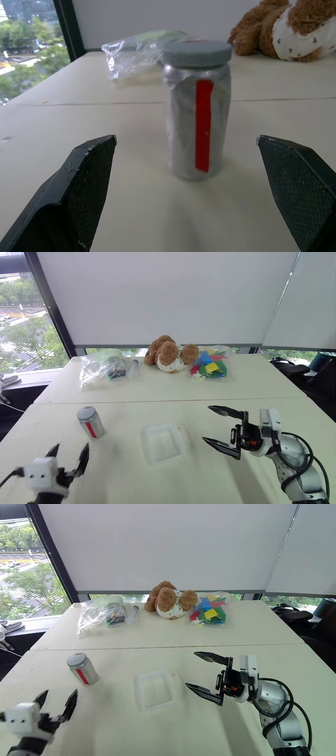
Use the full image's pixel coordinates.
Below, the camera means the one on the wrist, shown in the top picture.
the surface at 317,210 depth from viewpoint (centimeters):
6.1
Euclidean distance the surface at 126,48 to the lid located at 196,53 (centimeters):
34.4
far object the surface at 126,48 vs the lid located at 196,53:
surface at 126,48
